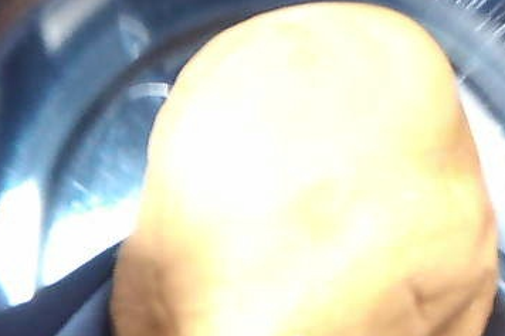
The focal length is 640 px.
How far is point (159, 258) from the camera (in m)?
0.086
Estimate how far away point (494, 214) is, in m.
0.097
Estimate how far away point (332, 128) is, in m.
0.085
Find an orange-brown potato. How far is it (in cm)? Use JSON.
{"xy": [308, 260], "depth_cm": 7.9}
